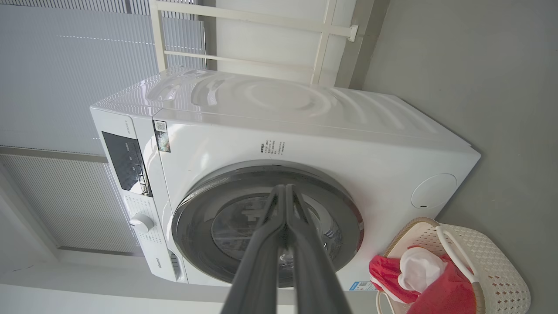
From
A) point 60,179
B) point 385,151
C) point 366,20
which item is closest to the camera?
point 385,151

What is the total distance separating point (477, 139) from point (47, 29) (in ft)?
6.460

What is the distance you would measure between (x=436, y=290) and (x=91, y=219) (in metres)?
2.349

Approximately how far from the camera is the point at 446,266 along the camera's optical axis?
1.518 ft

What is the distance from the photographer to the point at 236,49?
3.789 ft

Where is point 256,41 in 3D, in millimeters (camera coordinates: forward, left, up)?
(1139, 113, 709)

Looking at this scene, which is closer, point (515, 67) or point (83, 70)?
point (515, 67)

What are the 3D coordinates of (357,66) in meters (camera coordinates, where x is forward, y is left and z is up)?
(1.163, -0.435, 0.587)

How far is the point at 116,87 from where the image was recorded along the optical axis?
1277 millimetres

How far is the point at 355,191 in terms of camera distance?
0.464 m

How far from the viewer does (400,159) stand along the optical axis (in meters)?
0.425

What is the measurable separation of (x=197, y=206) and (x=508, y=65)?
29.30 inches

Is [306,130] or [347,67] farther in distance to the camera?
[347,67]

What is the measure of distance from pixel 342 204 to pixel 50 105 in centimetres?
181.8

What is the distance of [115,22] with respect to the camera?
110.5cm

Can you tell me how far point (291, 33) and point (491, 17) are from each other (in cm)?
84.8

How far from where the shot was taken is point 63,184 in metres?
1.592

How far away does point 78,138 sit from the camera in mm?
1418

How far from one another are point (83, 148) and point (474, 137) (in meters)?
2.067

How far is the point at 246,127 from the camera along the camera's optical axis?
41.8 centimetres

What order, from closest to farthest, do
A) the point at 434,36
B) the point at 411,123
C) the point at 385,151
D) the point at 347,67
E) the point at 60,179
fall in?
1. the point at 385,151
2. the point at 411,123
3. the point at 434,36
4. the point at 347,67
5. the point at 60,179

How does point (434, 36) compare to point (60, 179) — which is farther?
point (60, 179)

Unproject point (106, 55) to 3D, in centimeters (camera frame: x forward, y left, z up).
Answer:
(119.0, 97.5, 68.0)
